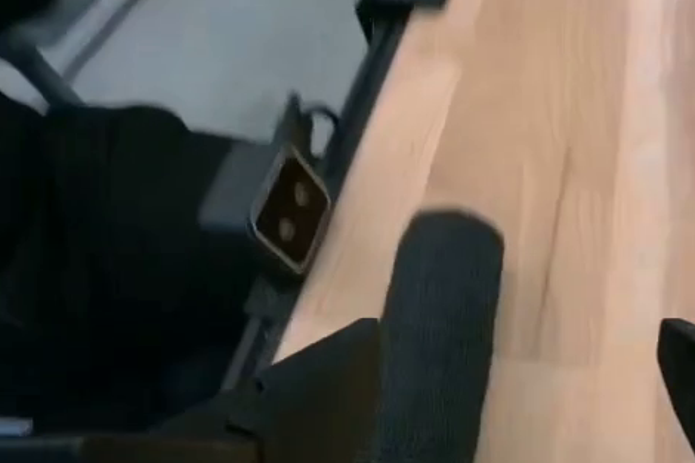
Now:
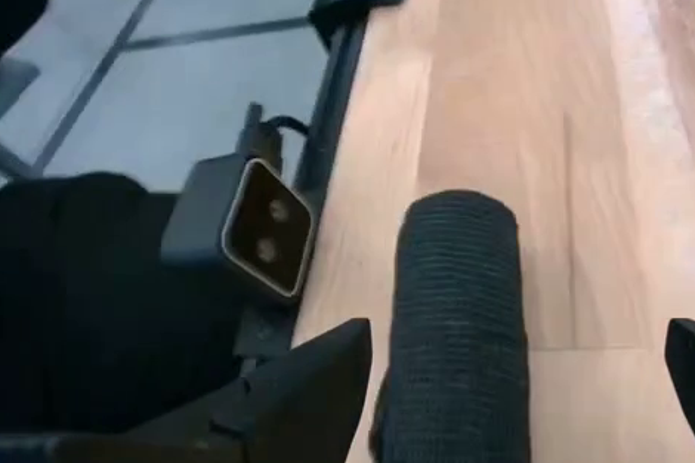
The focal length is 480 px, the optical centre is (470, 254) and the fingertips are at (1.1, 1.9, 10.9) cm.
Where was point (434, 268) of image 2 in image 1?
[424, 275]
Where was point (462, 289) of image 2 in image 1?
[445, 297]
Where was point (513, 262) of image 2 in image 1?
[494, 280]
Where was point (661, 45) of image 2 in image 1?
[667, 100]
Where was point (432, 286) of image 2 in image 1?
[421, 290]
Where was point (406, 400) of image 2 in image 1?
[383, 380]
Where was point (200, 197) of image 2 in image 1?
[237, 177]
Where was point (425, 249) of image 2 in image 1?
[419, 257]
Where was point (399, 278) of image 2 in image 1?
[396, 276]
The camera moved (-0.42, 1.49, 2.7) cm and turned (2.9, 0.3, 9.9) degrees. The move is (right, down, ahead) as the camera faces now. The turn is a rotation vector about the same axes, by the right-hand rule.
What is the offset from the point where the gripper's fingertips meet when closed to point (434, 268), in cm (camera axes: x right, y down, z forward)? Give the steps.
In image 1: (424, 275)
Lens distortion: small
With the camera's turn undone = (424, 275) rotated by (-2.9, -0.3, -9.9) degrees = (428, 307)
Disparity in y = 307 - 268 = 39 px
Pixels from centre = 307 - 254 = 53 px
Depth = (focal length · move down - pixels from centre · move ahead) / disparity = (480 · 1.49 - 53 · 2.7) / 39 = (715.2 - 143.1) / 39 = 572.1 / 39 = 14.7 cm
Right of the camera = (x - centre x) · depth / focal length = (434 - 470) · 14.7 / 480 = -1.1 cm
Down from the camera = (y - centre y) · depth / focal length = (268 - 254) · 14.7 / 480 = 0.4 cm
Offset = (right, down, depth) - fingertips = (-1.1, 0.4, 14.7) - (1.1, 1.9, 10.9) = (-2.2, -1.5, 3.8) cm
Would closing now pinch that exact spot? no
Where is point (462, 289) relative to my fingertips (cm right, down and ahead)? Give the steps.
In image 1: (445, 297)
Lens distortion: small
With the camera's turn undone = (445, 297) rotated by (-2.9, -0.3, -9.9) degrees = (452, 325)
Disparity in y = 325 - 289 = 36 px
Pixels from centre = 325 - 254 = 71 px
Depth = (focal length · move down - pixels from centre · move ahead) / disparity = (480 · 1.49 - 71 · 2.7) / 36 = (715.2 - 191.7) / 36 = 523.5 / 36 = 14.5 cm
Right of the camera = (x - centre x) · depth / focal length = (462 - 470) · 14.5 / 480 = -0.2 cm
Down from the camera = (y - centre y) · depth / focal length = (289 - 254) · 14.5 / 480 = 1.1 cm
Offset = (right, down, depth) - fingertips = (-0.2, 1.1, 14.5) - (1.1, 1.9, 10.9) = (-1.3, -0.8, 3.6) cm
Would closing now pinch that exact spot? no
